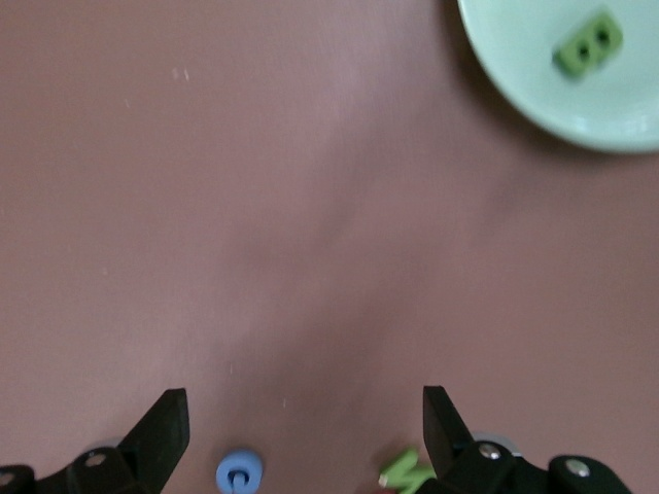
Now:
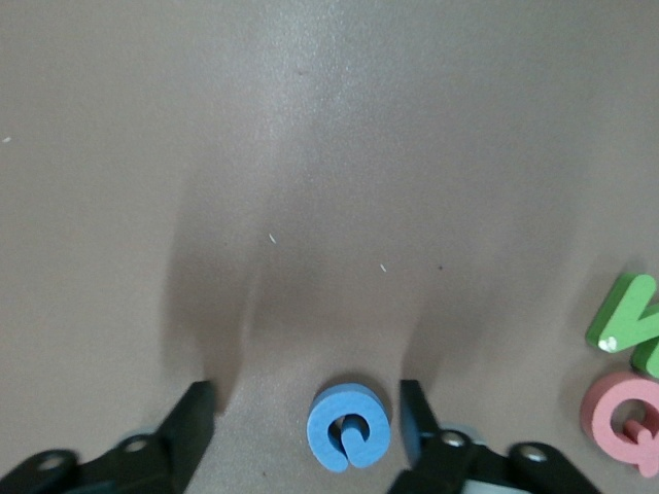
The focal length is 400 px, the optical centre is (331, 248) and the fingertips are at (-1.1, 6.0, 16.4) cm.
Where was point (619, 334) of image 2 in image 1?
[390, 480]
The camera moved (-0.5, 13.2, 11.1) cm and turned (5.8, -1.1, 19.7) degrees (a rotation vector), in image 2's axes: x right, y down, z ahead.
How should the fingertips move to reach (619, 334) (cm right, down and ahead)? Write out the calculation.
Match in image 1: (390, 480)
Lens distortion: small
With the camera's turn undone = (390, 480) rotated by (-5.8, 1.1, -19.7) degrees = (489, 500)
Shift in y = 500 - 334 = 166 px
Pixels from centre = 500 - 248 = 252 px
Depth = (focal length · move down - pixels from centre · move ahead) / shift = (400 · 13.2 - 252 · 11.1) / 166 = (5280 - 2797.2) / 166 = 2482.8 / 166 = 15.0 cm
Right of the camera ≈ 11.0 cm
Down from the camera ≈ 3.3 cm
Offset = (right, down, depth) - fingertips = (11.0, 3.3, 15.0) - (-1.1, 6.0, 16.4) = (12.1, -2.7, -1.4) cm
Is that point where the fingertips would close? no
